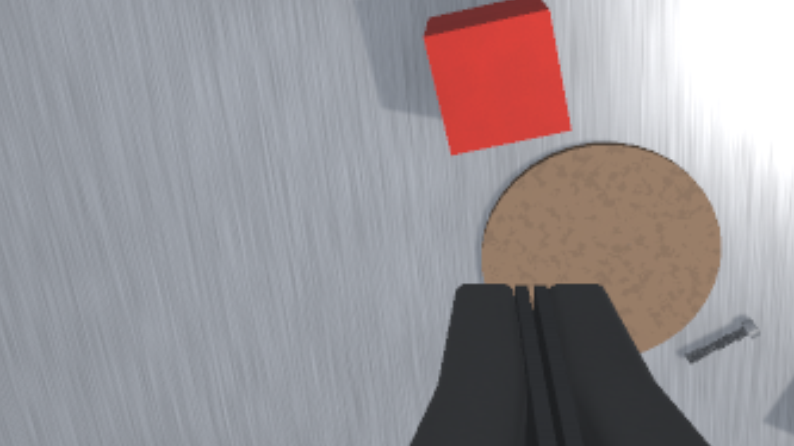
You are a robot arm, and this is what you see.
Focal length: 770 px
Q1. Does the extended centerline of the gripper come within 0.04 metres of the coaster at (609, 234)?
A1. No

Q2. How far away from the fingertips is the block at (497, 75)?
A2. The block at (497, 75) is 0.151 metres away.

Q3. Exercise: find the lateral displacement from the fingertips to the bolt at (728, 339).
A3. About 0.104 metres right.

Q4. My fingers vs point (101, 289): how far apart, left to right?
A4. From here, 0.159 metres left.

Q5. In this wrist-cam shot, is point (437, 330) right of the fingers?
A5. No

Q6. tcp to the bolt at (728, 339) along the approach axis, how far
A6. About 0.185 metres along the axis.

